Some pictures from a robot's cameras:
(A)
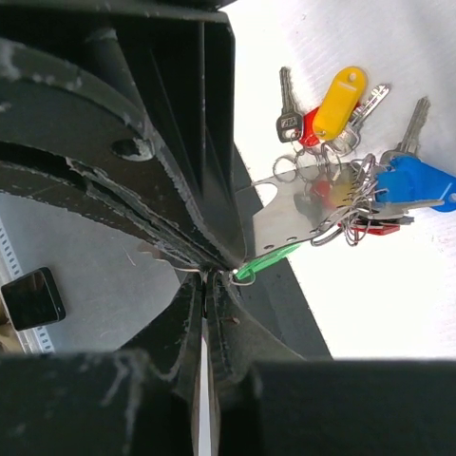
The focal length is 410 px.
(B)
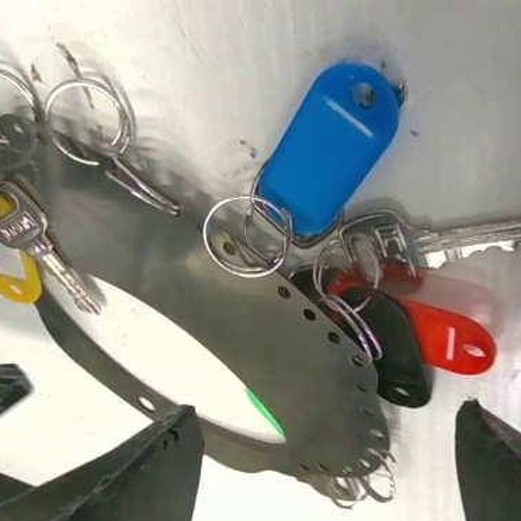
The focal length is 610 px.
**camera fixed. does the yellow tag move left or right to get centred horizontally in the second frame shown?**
right

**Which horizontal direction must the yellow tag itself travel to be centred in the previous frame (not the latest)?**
left

